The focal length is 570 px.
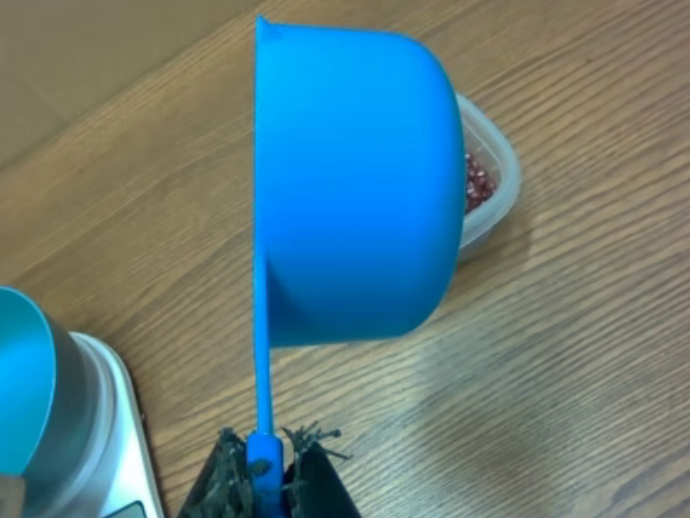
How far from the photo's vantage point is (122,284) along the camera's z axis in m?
0.475

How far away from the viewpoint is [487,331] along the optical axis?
37.9cm

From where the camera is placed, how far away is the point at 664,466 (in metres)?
0.322

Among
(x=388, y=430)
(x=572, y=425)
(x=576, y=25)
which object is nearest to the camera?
(x=572, y=425)

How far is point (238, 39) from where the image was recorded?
0.577m

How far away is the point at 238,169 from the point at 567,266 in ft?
0.911

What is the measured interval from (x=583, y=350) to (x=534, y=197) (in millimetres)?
113

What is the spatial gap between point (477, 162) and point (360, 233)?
0.305m

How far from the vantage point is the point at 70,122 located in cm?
59.4

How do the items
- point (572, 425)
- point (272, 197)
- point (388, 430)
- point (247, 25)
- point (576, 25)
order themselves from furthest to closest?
point (247, 25), point (576, 25), point (388, 430), point (572, 425), point (272, 197)

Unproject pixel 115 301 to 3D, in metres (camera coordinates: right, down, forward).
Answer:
(-0.198, 0.037, 0.469)

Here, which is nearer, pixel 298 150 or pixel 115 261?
pixel 298 150

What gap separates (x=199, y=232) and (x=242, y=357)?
125mm

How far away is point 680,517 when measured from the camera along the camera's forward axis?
1.019 feet

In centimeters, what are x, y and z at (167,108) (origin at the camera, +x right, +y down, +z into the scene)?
(-18.1, -15.4, 56.0)

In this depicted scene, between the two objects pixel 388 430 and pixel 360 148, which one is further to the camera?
pixel 388 430

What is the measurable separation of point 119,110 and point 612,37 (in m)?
0.464

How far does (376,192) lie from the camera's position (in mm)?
98

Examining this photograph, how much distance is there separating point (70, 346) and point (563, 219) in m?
0.345

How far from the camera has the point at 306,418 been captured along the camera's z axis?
0.383 metres

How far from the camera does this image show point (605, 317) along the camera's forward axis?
1.197ft

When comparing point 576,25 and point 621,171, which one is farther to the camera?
point 576,25

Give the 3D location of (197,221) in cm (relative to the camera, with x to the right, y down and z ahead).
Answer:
(-13.0, -3.3, 48.4)
